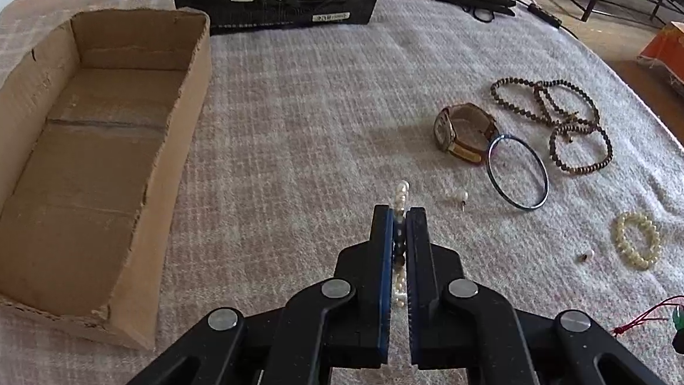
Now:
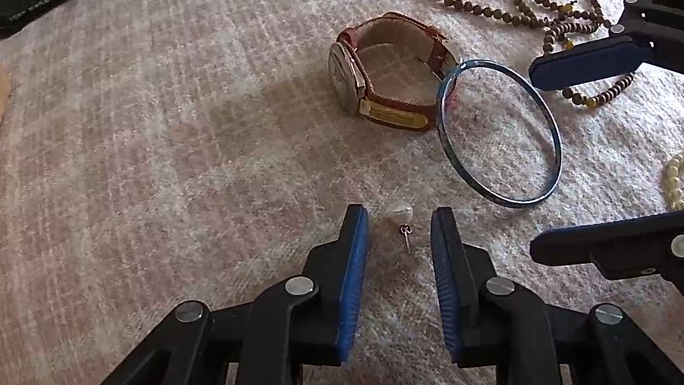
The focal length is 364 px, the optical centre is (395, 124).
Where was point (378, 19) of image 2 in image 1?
[462, 105]
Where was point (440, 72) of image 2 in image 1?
[489, 139]
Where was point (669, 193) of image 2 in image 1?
[615, 231]
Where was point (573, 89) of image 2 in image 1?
[562, 161]
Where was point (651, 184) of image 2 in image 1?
[603, 223]
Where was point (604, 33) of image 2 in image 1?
[596, 135]
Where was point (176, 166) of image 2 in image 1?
[352, 152]
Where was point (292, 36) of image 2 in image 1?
[413, 104]
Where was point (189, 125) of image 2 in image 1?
[358, 134]
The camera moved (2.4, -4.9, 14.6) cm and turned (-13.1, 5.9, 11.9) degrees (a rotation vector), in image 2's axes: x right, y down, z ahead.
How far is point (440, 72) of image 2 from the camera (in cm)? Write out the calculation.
In image 1: (489, 139)
Lens distortion: small
Corrected for the turn = (489, 139) rotated by (13.1, -5.9, -11.9) degrees = (444, 40)
Disparity in y = 40 - 72 = -32 px
Pixels from centre = 40 - 124 = -84 px
Depth = (focal length * move down - pixels from centre * move ahead) / disparity = (364 * (-4.9) - (-84) * 14.6) / (-32) = (-1783.6 - (-1226.4)) / (-32) = -557.2 / (-32) = 17.4 cm
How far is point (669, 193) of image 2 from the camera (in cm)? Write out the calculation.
In image 1: (615, 231)
Lens distortion: too large to triangulate
Depth by eye ≈ 16.0 cm
